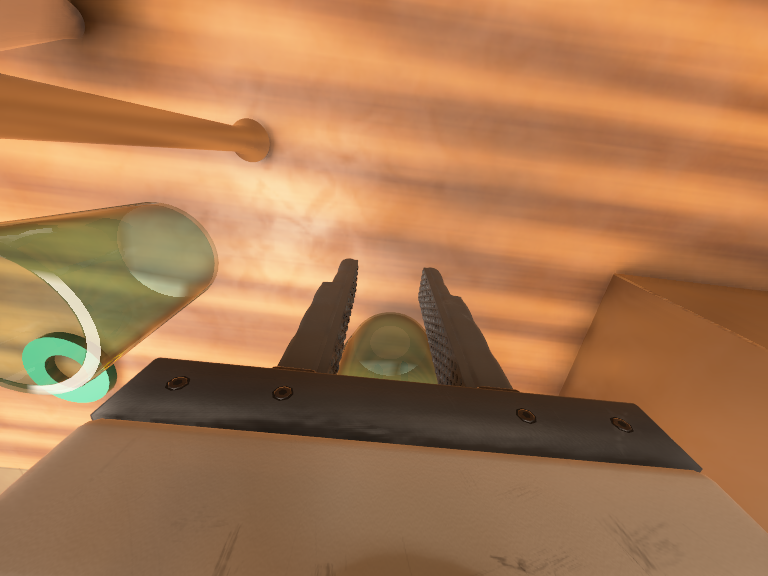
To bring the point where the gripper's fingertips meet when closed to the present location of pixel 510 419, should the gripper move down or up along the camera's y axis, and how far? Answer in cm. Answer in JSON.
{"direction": "down", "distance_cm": 3.7}

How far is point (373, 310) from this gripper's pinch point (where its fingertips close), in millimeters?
85

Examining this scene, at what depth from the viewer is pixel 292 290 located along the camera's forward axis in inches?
11.03

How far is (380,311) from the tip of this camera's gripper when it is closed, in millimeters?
85

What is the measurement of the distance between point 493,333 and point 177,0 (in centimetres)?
35.5

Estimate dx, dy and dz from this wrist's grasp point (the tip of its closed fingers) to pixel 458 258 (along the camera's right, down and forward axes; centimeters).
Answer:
(6.3, -2.0, 5.8)

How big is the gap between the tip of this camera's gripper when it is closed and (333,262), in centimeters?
8.0

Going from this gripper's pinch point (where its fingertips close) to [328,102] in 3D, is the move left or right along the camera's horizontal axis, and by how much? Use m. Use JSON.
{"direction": "left", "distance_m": 0.044}

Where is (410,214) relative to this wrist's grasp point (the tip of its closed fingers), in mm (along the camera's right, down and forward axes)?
(19, -56, 43)

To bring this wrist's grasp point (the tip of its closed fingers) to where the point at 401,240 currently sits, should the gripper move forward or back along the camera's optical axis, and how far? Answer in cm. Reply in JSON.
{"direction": "forward", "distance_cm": 5.2}

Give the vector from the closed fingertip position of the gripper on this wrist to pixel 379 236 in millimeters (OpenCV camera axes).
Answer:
(-7, -39, 51)

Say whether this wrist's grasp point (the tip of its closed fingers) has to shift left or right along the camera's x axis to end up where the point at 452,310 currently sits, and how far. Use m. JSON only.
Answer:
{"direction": "right", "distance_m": 0.030}

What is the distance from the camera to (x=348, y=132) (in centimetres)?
22.7

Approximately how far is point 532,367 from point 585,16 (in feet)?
0.948

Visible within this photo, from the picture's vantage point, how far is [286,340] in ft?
0.991

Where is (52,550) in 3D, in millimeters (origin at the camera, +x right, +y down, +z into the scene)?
(-44, 34, 39)

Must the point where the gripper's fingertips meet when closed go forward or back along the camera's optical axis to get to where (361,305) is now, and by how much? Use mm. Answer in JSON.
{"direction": "forward", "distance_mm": 77}

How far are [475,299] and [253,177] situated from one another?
22.1cm

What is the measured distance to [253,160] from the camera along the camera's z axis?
22.9 centimetres

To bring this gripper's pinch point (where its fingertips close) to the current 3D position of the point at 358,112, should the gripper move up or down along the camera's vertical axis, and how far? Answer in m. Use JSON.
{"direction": "up", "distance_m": 0.125}
